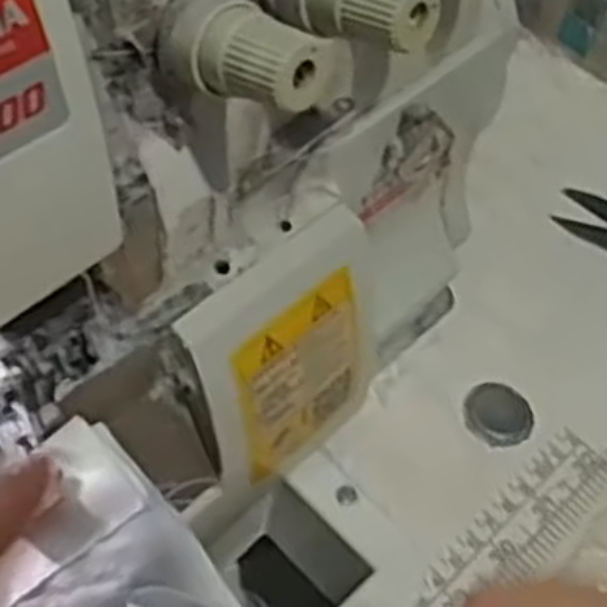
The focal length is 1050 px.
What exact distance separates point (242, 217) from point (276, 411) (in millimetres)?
64

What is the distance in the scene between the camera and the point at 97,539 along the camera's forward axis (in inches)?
9.86

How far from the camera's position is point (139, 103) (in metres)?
0.240

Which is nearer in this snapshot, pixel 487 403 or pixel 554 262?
pixel 487 403

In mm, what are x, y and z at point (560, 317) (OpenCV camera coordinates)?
(107, 5, 445)

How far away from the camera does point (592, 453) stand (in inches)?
16.11

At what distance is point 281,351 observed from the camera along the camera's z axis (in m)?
0.316

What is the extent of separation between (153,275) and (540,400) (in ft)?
0.691

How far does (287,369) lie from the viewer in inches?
12.66

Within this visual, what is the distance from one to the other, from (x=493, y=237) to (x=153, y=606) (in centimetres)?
26.4

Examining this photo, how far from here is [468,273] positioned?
446mm

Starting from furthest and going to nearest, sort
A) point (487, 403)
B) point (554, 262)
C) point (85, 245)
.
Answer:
point (554, 262), point (487, 403), point (85, 245)

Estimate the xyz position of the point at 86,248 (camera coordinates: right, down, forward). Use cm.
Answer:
(-4.6, -1.2, 22.3)

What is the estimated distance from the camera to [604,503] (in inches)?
15.69

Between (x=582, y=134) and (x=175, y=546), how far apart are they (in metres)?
0.341

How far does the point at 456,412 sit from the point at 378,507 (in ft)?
0.171

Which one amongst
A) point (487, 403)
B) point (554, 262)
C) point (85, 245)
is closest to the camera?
point (85, 245)

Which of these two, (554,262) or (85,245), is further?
(554,262)

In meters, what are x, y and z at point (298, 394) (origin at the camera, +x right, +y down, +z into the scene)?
(-0.002, 0.028, 0.335)

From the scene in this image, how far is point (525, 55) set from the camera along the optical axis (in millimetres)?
534

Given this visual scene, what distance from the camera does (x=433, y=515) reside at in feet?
1.274
